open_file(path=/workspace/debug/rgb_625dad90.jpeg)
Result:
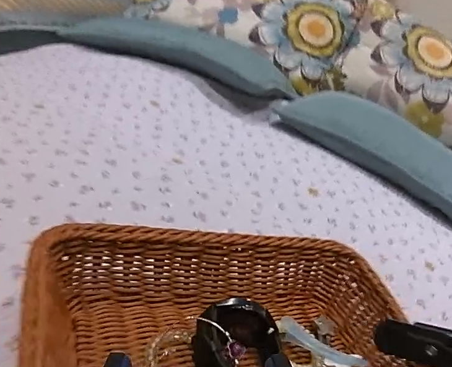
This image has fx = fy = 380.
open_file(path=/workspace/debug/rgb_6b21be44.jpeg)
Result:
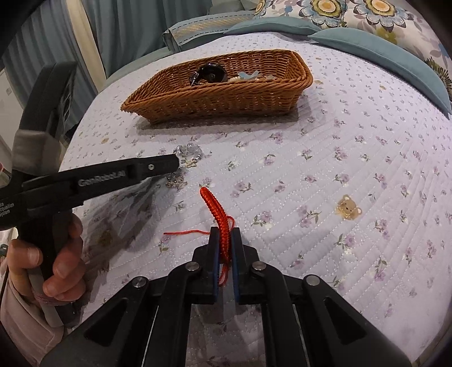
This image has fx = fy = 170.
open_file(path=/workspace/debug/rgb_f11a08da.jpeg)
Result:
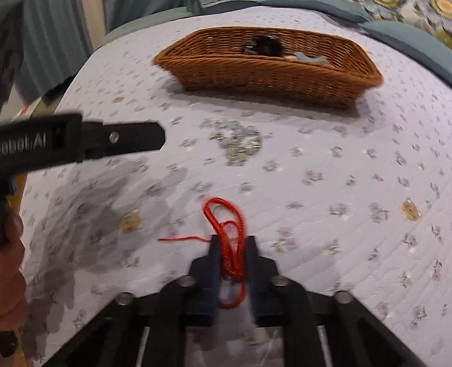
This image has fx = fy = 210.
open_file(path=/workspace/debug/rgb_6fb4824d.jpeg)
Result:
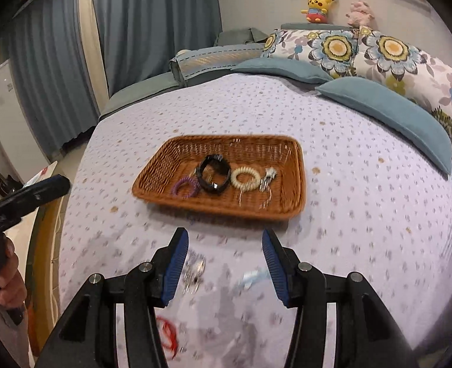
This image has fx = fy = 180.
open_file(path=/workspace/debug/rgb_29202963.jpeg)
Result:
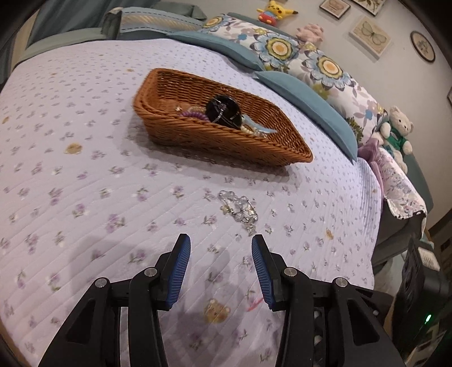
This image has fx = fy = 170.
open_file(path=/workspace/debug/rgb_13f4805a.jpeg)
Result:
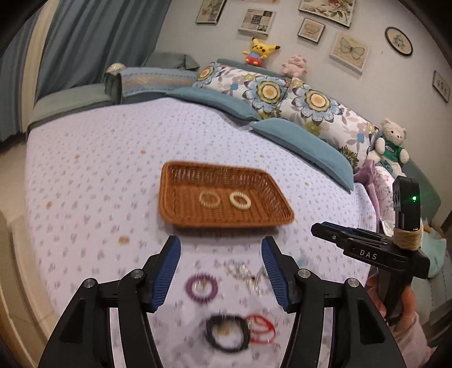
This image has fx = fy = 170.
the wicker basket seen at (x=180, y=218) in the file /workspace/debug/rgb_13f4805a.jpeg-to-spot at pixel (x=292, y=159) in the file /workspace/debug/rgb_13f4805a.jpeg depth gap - 49 centimetres
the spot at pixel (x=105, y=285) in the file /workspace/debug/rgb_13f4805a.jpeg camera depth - 6 centimetres
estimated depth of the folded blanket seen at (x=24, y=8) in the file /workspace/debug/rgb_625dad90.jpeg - 90 centimetres
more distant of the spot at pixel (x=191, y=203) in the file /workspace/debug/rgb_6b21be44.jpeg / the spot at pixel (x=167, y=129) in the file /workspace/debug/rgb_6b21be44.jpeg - The spot at pixel (x=167, y=129) in the file /workspace/debug/rgb_6b21be44.jpeg
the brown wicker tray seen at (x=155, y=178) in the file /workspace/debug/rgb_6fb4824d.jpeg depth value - 35 centimetres
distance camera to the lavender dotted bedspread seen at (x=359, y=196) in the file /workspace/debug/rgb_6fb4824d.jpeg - 28 centimetres
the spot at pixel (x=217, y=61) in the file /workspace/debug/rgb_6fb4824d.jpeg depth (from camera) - 104 centimetres
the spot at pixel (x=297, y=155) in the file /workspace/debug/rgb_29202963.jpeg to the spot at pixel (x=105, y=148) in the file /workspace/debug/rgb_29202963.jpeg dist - 27 centimetres
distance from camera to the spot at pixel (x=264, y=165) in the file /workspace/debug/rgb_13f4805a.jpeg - 68 centimetres
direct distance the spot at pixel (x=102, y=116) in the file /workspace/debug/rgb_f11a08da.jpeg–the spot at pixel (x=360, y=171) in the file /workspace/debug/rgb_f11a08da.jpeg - 33 centimetres
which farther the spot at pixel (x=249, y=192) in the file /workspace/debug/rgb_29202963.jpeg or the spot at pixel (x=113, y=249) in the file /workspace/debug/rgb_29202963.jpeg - The spot at pixel (x=249, y=192) in the file /workspace/debug/rgb_29202963.jpeg
